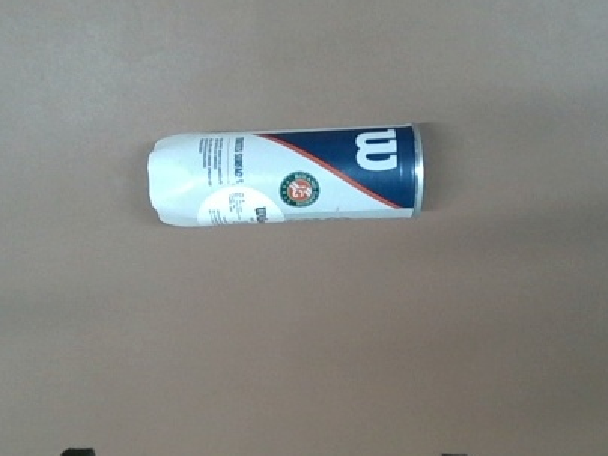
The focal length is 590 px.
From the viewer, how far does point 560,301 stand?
540mm

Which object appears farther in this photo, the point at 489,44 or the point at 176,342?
the point at 176,342

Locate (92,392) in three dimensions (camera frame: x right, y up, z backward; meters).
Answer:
(-0.212, -0.165, -0.574)

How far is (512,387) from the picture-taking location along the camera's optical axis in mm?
561

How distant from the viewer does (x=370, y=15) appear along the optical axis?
488mm

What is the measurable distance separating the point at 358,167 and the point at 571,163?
0.204m

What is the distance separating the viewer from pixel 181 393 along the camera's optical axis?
57.2cm

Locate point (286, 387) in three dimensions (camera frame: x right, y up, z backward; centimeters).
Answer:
(-1.7, -15.8, -56.7)

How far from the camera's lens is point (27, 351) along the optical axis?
22.25 inches

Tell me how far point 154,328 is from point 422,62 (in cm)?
34.3

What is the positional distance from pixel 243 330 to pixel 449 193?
0.753 ft

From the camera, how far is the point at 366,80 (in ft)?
1.640

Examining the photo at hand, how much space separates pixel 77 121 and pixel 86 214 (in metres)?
0.083

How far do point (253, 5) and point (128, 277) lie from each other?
0.266 meters

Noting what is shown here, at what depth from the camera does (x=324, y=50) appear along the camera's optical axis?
49.5 centimetres

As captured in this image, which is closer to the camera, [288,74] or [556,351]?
[288,74]

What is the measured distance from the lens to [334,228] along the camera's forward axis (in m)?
0.530

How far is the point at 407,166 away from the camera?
442 mm

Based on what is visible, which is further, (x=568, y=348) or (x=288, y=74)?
(x=568, y=348)

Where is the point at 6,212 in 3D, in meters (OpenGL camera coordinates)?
(-0.272, 0.013, -0.534)

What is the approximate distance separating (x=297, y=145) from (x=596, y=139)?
26.4 cm
